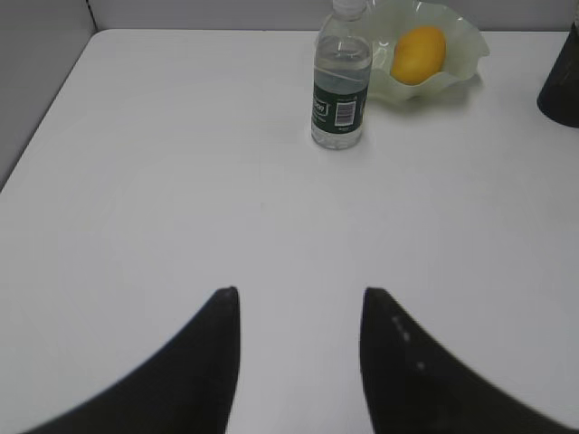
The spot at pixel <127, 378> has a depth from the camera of 7.6 cm.
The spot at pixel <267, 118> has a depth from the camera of 54.7 cm.
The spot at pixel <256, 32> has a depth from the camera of 68.6 cm.
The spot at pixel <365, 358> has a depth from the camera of 11.3 cm.
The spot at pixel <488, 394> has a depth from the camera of 7.2 cm.
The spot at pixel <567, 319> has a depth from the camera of 37.5 cm.
